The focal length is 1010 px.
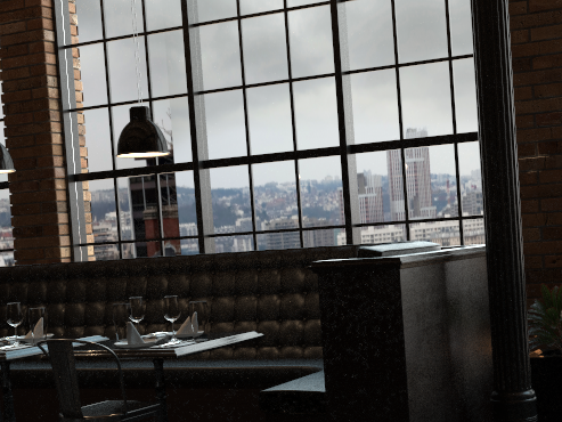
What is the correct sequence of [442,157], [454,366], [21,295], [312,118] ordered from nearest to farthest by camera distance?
[454,366] → [442,157] → [312,118] → [21,295]

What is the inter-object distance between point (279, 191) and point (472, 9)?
2.48 meters

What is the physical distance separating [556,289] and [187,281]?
8.45 feet

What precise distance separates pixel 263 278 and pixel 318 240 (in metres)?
0.65

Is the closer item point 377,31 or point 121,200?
point 377,31

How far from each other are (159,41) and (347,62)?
160 cm

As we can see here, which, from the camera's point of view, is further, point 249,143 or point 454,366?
point 249,143

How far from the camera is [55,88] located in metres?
8.31

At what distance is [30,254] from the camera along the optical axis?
8.31m

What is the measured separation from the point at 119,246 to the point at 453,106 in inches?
116

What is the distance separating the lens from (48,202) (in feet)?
27.1

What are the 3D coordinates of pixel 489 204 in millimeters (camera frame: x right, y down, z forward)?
(1107, -35, 5304)

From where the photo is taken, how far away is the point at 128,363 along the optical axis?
6.89 metres

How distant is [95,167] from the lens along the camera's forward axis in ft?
27.1

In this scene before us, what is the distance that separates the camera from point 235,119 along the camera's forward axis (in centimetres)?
762

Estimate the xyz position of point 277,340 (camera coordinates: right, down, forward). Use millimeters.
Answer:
(-21, 857, 6699)

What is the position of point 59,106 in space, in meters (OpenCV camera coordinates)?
(-1.74, -0.82, 8.31)

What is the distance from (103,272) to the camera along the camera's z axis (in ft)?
24.7

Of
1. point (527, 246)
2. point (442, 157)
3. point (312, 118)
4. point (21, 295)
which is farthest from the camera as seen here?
point (21, 295)

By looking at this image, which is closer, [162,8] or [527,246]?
[527,246]

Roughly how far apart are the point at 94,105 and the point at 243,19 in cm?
148

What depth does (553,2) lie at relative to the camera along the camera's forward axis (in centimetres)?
625

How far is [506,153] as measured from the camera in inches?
208
